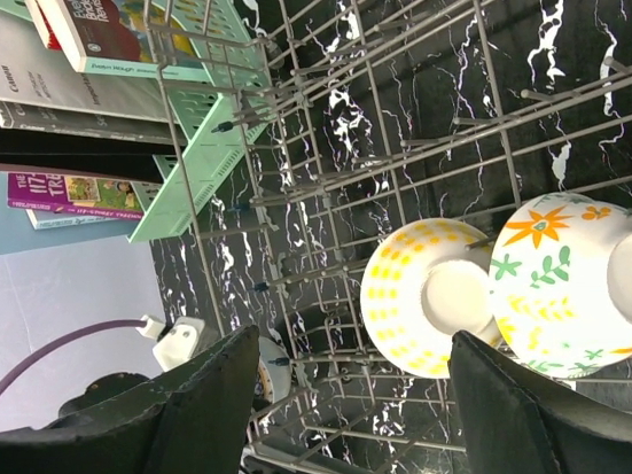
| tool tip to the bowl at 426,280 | 15.7 centimeters |
